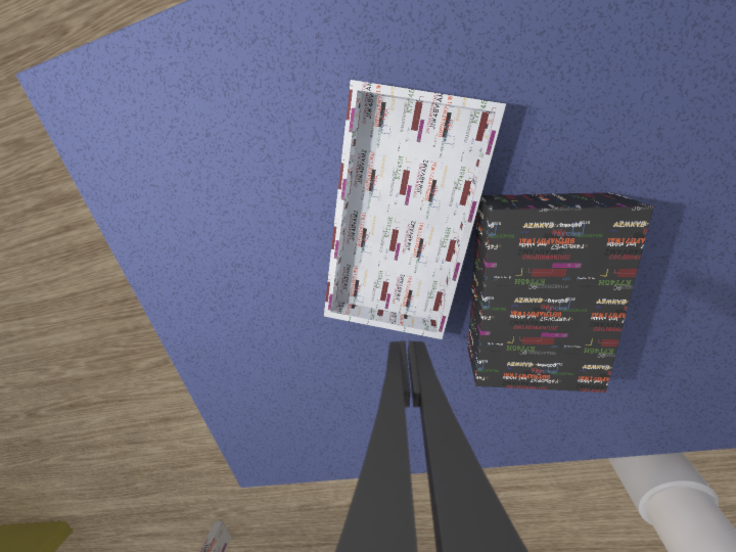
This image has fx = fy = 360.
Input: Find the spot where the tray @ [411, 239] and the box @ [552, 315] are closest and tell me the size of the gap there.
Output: 0.004 metres
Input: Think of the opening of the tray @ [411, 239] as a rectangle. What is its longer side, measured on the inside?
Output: 0.221 metres
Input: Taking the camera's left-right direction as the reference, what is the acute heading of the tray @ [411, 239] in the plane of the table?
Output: 82°
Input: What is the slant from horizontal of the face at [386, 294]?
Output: 0°
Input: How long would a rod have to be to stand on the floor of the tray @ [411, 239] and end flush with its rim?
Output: 0.028 metres
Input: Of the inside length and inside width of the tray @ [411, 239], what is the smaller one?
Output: 0.119 metres
